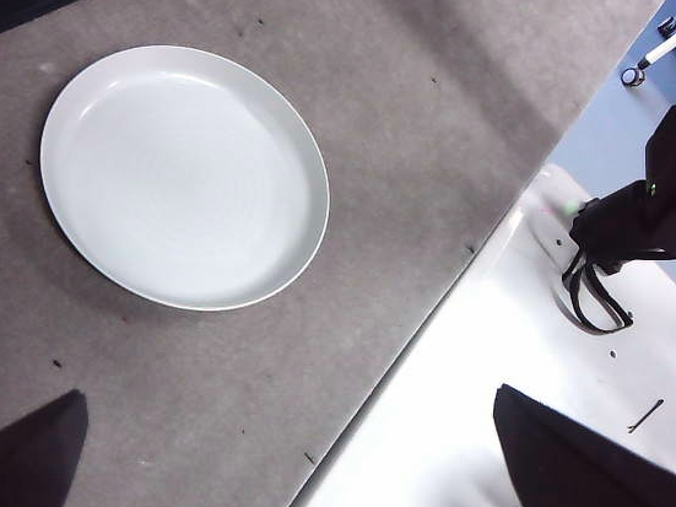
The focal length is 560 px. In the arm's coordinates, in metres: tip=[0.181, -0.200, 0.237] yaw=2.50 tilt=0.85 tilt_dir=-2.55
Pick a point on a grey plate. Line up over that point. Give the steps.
Grey plate: pixel (185, 176)
Going straight down, the gripper lands at: (158, 478)
Offset right in the picture: about -0.001 m
Offset up in the picture: about 0.189 m
Picture right, in the arm's axes = (cos(yaw), sin(yaw)) = (cos(2.50), sin(2.50)) = (-0.801, 0.598)
Picture up, in the arm's axes = (-sin(yaw), cos(yaw)) = (-0.598, -0.801)
Move = offset right * picture right + offset up * picture up = -0.001 * (-0.801, 0.598) + 0.189 * (-0.598, -0.801) = (-0.112, -0.152) m
Target = tip + move = (0.181, -0.200) + (-0.112, -0.152) = (0.069, -0.352) m
Distance to move = sqrt((-0.112)^2 + (-0.152)^2) = 0.189 m
Lined up already (within 0.02 m)? 0.189 >= 0.02, so no
